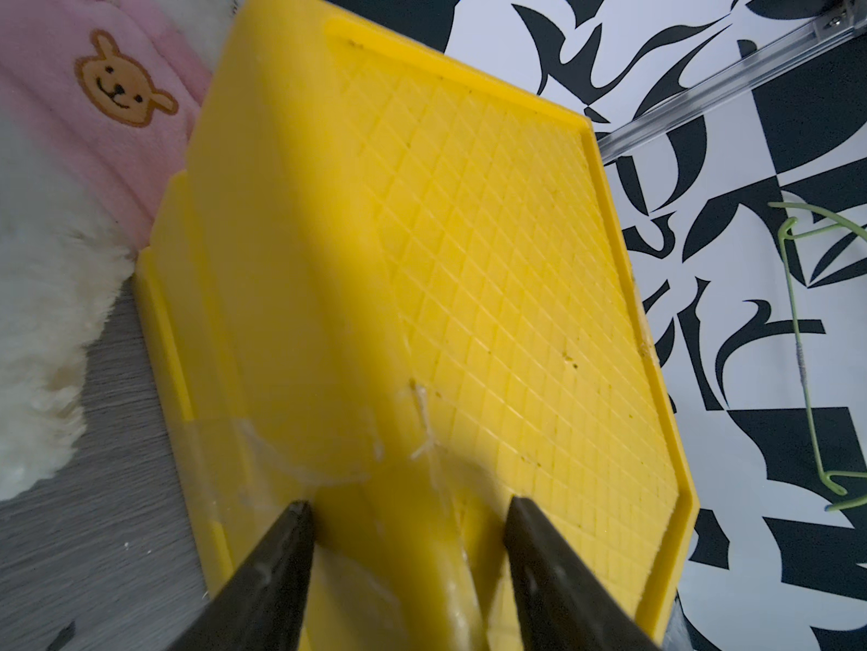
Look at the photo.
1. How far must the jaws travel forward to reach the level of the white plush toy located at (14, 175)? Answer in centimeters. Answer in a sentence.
The approach-axis offset between the TCP and the white plush toy located at (14, 175) is 9.2 centimeters.
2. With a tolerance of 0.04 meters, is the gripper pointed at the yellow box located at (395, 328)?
No
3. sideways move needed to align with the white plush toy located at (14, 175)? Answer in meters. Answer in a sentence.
Measured left/right from the fingertips, the white plush toy located at (14, 175) sits 0.157 meters to the left.
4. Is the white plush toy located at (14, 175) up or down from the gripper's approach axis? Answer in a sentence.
In the tool frame, the vertical direction toward the white plush toy located at (14, 175) is up.
